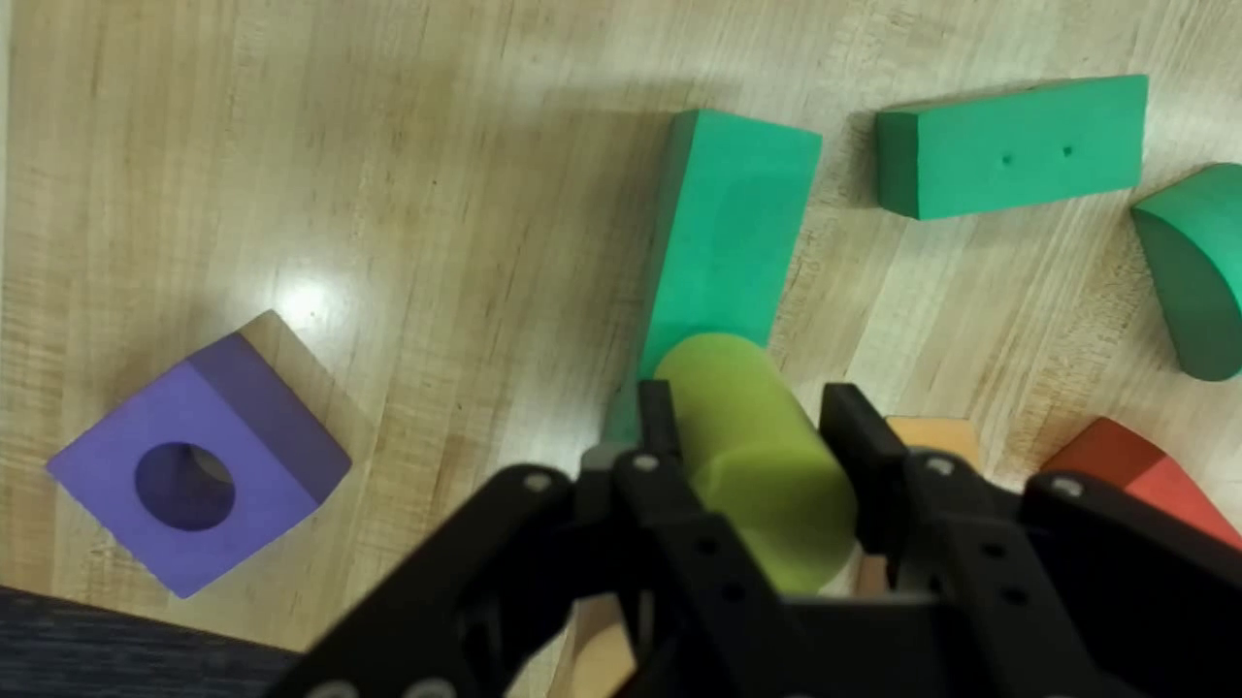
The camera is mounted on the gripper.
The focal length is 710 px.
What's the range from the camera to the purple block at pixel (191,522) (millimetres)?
283 mm

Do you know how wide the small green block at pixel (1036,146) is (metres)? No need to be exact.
0.04 m

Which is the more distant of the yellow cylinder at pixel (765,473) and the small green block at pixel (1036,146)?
The small green block

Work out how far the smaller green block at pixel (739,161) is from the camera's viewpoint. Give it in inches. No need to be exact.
8 in

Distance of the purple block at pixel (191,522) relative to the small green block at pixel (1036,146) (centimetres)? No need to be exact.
34 cm

